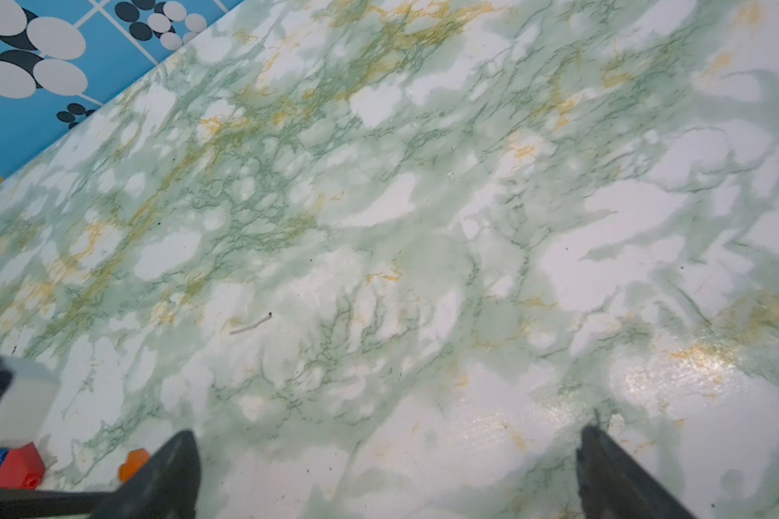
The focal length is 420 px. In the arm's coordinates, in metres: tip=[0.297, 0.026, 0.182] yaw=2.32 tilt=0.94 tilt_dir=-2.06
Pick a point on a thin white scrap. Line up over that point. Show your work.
Thin white scrap: pixel (250, 326)
Going straight down, the gripper lands at: (509, 430)
Error right in the picture ≈ -0.188 m
Error up in the picture ≈ 0.063 m
Picture right, in the arm's axes = (cos(yaw), sin(yaw)) = (cos(2.32), sin(2.32)) = (-0.681, 0.732)
Picture up, in the arm's axes = (-sin(yaw), cos(yaw)) = (-0.732, -0.681)
Move = error right * picture right + error up * picture up = -0.188 * (-0.681, 0.732) + 0.063 * (-0.732, -0.681) = (0.082, -0.181) m
Target = tip + move = (0.297, 0.026) + (0.082, -0.181) = (0.379, -0.155) m
Length of the move = sqrt(0.082^2 + (-0.181)^2) = 0.199 m
Lined up to begin with (within 0.02 m)? 0.199 >= 0.02, so no
